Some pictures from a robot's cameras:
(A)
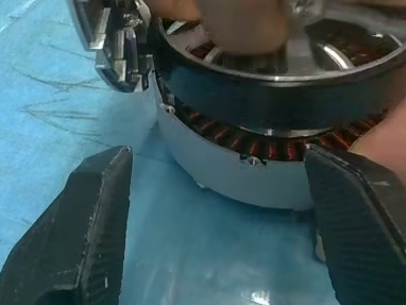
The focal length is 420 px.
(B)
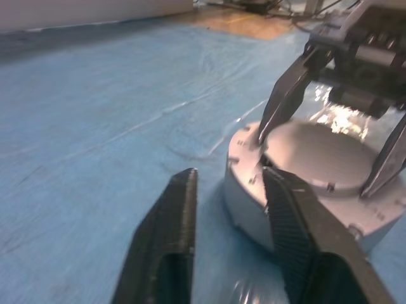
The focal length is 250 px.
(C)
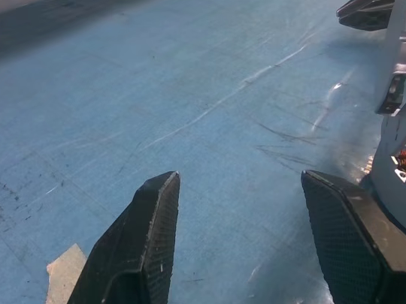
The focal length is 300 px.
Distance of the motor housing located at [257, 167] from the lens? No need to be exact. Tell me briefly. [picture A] Somewhere near 13 centimetres.
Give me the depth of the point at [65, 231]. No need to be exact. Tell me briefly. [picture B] 14 centimetres from the camera.
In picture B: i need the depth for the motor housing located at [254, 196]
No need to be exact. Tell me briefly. Somewhere near 11 centimetres.
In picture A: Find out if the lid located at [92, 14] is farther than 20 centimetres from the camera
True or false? false
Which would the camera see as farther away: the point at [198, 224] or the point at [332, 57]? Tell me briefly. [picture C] The point at [332, 57] lies farther out.
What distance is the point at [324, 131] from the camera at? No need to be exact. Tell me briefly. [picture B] Maybe 14 centimetres.
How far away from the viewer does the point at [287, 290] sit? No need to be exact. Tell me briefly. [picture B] Depth: 7 centimetres.
